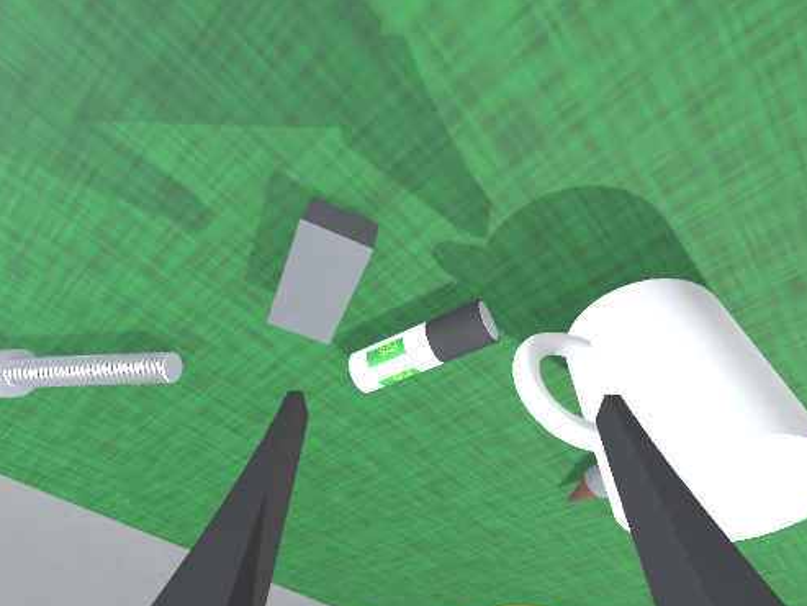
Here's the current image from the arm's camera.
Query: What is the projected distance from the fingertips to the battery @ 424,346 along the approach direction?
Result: Still 50 mm.
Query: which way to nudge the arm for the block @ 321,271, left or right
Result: My answer: left.
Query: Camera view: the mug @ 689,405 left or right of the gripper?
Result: Right, I think.
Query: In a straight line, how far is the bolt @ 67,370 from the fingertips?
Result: 200 mm from the fingertips.
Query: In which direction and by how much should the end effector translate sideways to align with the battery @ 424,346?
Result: Maybe 9 mm left.
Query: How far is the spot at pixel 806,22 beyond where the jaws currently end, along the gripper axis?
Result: 62 mm forward.
